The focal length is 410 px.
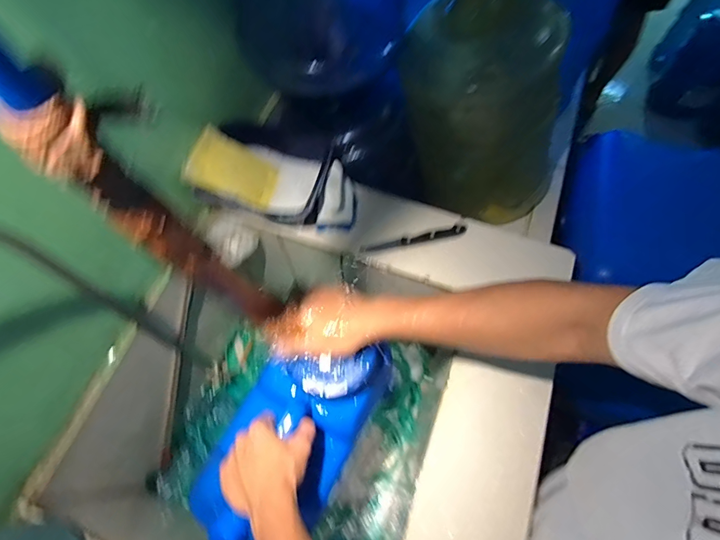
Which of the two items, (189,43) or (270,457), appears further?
(189,43)

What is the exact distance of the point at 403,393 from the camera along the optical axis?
0.91 metres

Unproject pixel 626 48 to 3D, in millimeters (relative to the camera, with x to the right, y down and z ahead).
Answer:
(1019, -849, 1588)

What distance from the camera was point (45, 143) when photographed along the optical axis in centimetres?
16.5

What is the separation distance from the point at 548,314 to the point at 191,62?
0.59 metres

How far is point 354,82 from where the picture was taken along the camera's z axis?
0.65 m

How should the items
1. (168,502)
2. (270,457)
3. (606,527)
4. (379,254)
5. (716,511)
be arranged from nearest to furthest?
(716,511) < (606,527) < (270,457) < (379,254) < (168,502)

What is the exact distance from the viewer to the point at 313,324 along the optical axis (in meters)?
0.48

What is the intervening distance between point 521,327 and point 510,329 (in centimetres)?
1.1

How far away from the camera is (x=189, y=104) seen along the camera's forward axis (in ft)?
2.07

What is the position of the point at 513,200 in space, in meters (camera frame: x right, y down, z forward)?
(0.331, -0.149, 0.889)

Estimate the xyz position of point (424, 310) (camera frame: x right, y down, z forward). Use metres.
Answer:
(0.071, 0.045, 0.451)

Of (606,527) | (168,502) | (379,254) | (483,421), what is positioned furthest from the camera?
(168,502)

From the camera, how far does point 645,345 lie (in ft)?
0.99

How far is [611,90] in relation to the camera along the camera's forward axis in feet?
6.46

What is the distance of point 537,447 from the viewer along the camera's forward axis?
0.56 metres

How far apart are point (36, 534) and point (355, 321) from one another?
0.49 meters

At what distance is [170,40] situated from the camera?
1.894 ft

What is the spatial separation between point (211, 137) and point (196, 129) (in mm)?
32

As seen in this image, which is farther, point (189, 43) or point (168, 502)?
point (168, 502)

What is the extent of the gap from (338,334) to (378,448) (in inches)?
20.06

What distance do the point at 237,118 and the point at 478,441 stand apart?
2.018 ft

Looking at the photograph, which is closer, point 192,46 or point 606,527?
point 606,527
